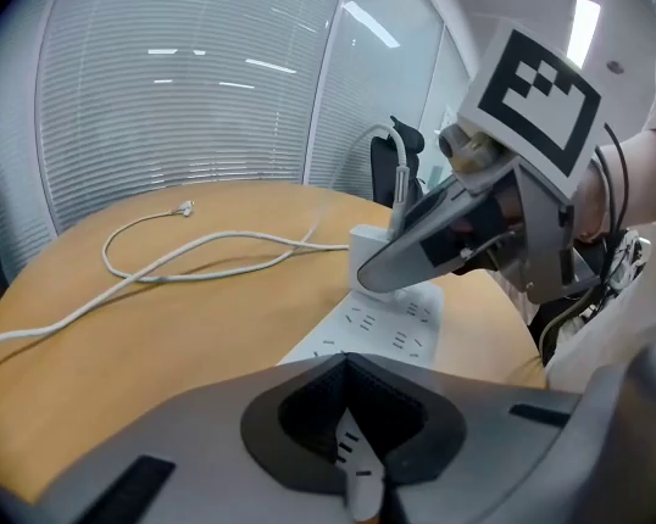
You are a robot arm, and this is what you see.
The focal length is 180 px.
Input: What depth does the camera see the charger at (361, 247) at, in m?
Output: 0.148
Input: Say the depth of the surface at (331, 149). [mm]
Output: 873
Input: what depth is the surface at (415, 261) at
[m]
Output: 0.105
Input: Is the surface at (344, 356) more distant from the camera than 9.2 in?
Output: no
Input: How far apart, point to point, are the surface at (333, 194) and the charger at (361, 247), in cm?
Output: 56.1
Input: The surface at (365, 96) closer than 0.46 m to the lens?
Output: no
